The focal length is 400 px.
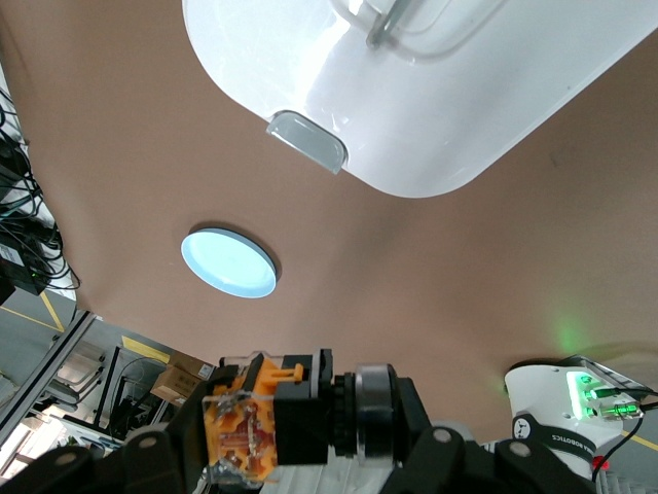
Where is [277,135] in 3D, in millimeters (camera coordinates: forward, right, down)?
(304, -42, -87)

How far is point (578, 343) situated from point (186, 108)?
706 millimetres

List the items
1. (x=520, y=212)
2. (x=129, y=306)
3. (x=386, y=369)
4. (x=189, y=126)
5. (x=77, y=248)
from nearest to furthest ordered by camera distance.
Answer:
(x=386, y=369) → (x=520, y=212) → (x=189, y=126) → (x=77, y=248) → (x=129, y=306)

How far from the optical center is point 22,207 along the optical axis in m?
0.823

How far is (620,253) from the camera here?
0.502 m

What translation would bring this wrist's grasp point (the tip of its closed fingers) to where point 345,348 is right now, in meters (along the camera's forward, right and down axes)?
(0.736, 0.044, 0.165)

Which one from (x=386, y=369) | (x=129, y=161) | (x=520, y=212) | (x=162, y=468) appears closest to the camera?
(x=162, y=468)

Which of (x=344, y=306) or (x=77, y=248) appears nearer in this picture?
(x=344, y=306)

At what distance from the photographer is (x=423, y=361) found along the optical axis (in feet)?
2.789

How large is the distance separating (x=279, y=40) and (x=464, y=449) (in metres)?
0.249

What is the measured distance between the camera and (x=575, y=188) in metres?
0.452

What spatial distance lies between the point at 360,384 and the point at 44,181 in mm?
818

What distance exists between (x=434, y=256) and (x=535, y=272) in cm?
14.2

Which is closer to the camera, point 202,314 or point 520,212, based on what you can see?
point 520,212

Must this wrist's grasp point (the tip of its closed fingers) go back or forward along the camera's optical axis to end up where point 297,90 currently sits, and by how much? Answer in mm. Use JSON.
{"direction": "forward", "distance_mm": 114}

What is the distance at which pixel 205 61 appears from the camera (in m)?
0.279

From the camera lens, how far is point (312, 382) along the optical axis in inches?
5.24

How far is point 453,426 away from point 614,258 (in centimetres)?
67.9

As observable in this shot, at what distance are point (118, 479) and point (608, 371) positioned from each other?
31.20 inches

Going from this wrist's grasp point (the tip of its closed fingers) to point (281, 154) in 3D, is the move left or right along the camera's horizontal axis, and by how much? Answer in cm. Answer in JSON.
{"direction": "left", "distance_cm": 5.6}

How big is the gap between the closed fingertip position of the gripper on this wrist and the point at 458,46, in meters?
0.208

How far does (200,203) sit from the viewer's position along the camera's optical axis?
64.9 cm

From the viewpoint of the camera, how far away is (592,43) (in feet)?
0.703

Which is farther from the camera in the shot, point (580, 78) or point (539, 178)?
point (539, 178)

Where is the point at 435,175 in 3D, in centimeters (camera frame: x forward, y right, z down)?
(30.2, 7.9, -5.6)

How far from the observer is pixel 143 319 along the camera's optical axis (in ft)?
3.600

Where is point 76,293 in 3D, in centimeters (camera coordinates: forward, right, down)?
(109.4, -70.6, 12.5)
